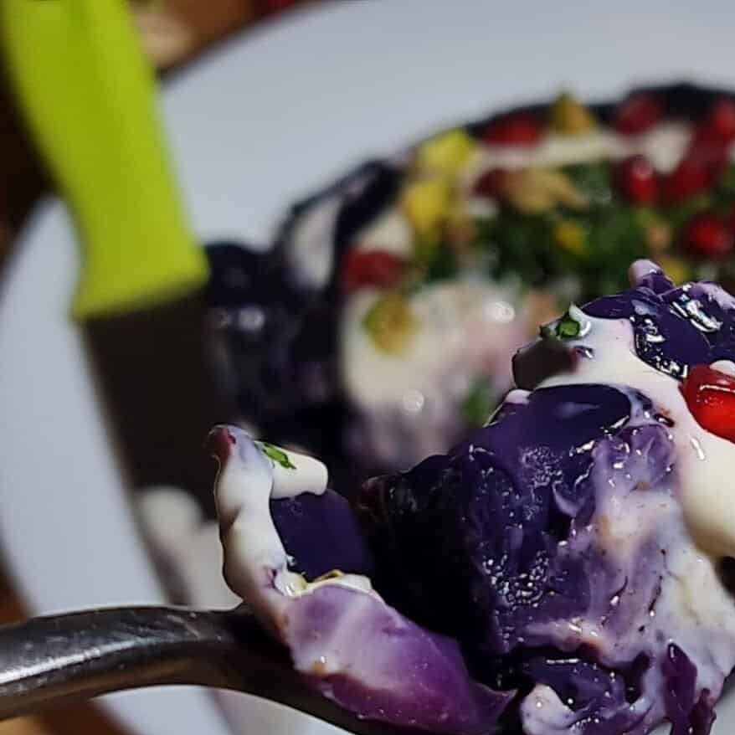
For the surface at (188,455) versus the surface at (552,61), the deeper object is the surface at (552,61).
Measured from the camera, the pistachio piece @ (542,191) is 32.7 centimeters away.
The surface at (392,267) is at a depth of 32.3 centimeters.
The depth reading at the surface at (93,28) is 30.4 centimeters.
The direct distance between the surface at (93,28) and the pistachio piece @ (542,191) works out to 7.0 centimeters.
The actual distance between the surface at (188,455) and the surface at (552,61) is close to 9.3 centimeters.
